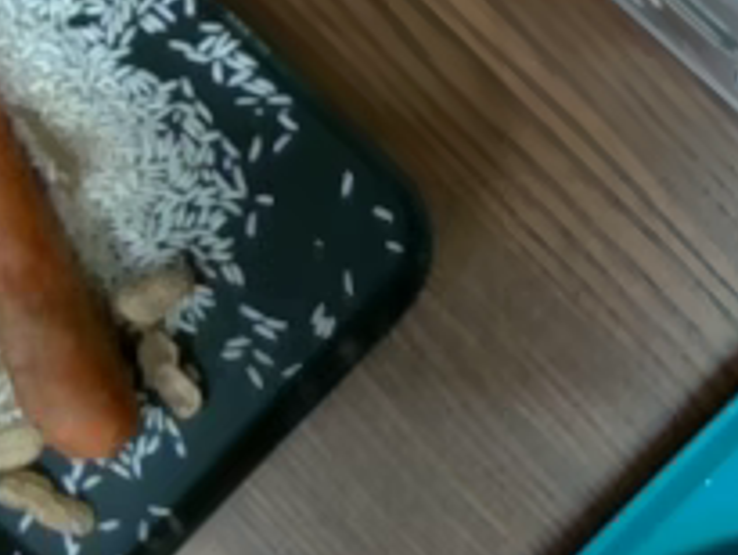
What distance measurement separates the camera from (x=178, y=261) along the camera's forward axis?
0.33 meters

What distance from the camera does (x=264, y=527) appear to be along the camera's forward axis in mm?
336

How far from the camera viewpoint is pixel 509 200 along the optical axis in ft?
1.04

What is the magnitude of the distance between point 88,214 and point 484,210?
107 millimetres

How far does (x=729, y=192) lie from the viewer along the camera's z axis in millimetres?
306

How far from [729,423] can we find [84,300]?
0.569ft

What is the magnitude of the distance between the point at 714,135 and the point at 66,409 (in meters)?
0.18

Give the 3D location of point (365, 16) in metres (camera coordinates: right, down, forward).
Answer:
(0.000, -0.069, 0.318)

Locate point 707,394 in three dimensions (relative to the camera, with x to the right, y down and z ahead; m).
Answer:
(0.093, 0.032, 0.312)

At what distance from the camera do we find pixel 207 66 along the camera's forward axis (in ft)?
1.05

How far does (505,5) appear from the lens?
312 mm

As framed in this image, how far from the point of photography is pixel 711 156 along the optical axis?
30.6 centimetres

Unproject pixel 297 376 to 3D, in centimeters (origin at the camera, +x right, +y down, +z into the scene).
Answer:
(-1.9, 2.8, 32.8)

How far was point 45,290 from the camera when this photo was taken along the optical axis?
0.31 metres

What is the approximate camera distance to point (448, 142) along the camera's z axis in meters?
0.32

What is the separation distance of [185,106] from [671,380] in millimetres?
150
